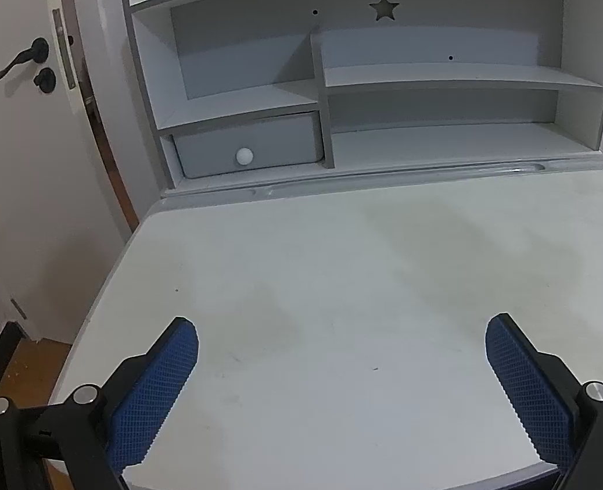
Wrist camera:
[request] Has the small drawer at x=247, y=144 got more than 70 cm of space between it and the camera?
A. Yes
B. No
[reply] B.
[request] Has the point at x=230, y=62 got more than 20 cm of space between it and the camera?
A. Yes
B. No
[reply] A.
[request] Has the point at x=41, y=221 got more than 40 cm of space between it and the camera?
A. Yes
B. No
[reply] A.
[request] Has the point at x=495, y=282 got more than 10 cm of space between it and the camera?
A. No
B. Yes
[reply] B.
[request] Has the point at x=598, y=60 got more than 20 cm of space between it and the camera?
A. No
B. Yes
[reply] B.
